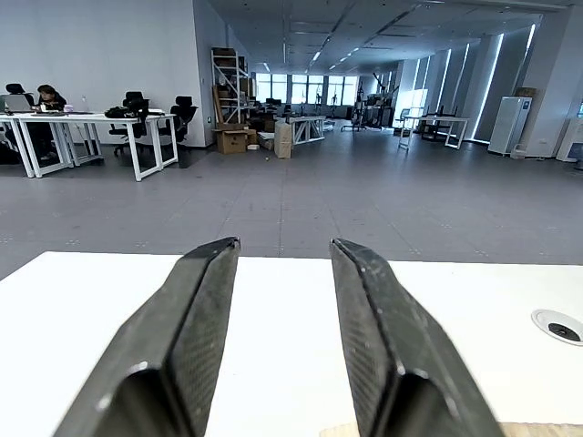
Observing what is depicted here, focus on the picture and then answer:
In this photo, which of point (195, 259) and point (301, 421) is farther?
point (301, 421)

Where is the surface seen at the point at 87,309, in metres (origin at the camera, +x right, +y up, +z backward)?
(-0.240, -0.092, -0.327)

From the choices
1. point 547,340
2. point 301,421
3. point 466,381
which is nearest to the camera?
point 466,381

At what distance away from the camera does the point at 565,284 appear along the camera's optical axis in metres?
0.40

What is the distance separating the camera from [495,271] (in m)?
0.42

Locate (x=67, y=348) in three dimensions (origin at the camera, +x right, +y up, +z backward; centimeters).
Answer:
(-22.9, -11.9, -28.3)

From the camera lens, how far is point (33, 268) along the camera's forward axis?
39.3cm

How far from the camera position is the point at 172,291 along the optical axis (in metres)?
0.06

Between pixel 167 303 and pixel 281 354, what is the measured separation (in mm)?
240

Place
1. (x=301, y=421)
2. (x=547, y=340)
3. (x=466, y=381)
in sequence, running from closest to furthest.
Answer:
1. (x=466, y=381)
2. (x=301, y=421)
3. (x=547, y=340)

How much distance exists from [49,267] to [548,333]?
2.127 ft

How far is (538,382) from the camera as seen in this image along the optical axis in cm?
25.9

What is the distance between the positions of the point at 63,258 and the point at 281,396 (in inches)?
15.59

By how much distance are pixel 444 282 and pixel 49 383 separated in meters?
0.46

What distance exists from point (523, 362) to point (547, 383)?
0.02 m

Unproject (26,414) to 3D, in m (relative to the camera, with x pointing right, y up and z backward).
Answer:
(-0.219, -0.152, -0.223)

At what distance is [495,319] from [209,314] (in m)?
0.38

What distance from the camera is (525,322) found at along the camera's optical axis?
1.070ft

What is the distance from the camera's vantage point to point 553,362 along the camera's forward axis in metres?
0.28

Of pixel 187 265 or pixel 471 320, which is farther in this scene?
pixel 471 320

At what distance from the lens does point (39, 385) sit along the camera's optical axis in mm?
246

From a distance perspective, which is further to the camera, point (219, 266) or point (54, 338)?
point (54, 338)

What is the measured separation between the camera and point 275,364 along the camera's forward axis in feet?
0.88
